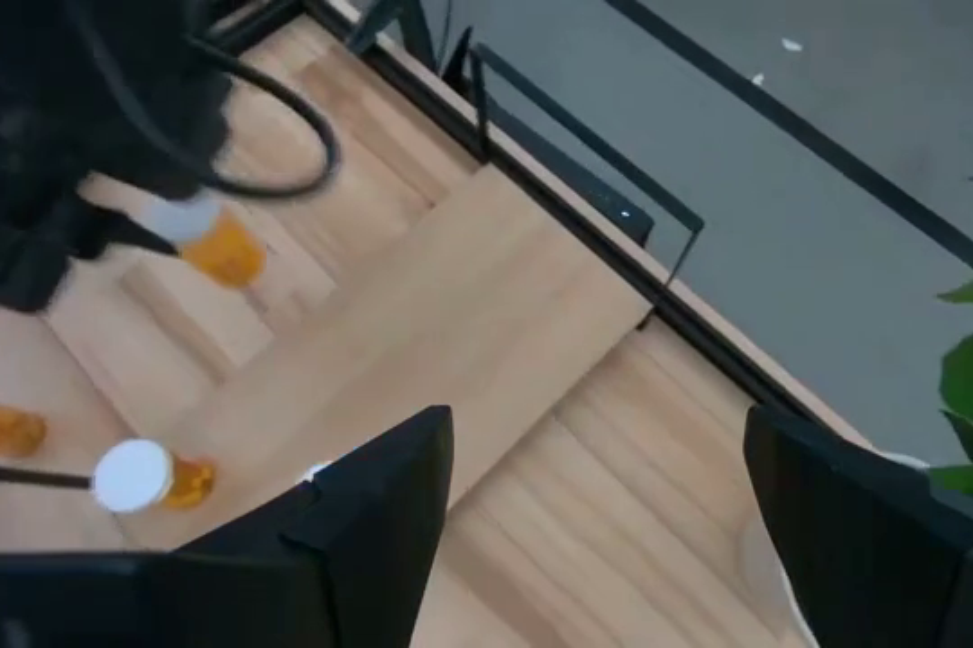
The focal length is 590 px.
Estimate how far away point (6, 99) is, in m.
0.235
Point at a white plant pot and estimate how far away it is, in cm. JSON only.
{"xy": [761, 567], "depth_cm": 41.7}
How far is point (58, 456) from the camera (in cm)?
48.1
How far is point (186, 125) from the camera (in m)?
0.254
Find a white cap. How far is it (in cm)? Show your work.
Pixel: (132, 479)
Endpoints: (94, 476), (172, 476)
Apparent size = 172 − 94 = 78 px
Physical size ≈ 4.9 cm
Depth = focal length × physical size / apparent size = 590 × 4.9 / 78 = 37.1 cm
